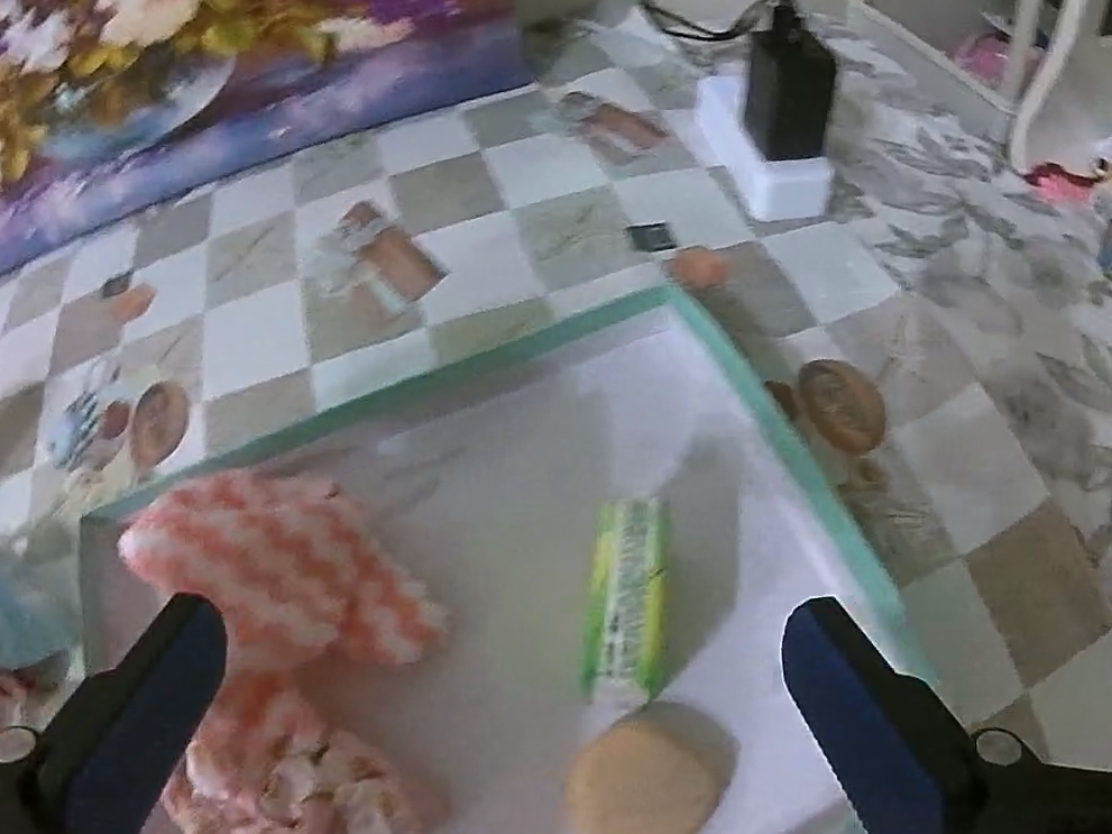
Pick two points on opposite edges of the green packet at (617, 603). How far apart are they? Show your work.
Real size ~ 2.4 cm
Opposite edges: (588, 602), (665, 606)
Size in the image = sqrt((665 - 588)**2 + (606 - 602)**2) = 77 px
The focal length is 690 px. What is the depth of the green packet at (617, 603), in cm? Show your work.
Distance = focal length * real size / size in the image = 690 * 2.4 / 77 = 21.5 cm
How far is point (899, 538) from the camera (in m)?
0.246
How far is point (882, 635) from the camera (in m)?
0.211
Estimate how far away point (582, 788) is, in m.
0.202
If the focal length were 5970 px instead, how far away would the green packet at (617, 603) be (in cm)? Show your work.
Distance = focal length * real size / size in the image = 5970 * 2.4 / 77 = 186.1 cm
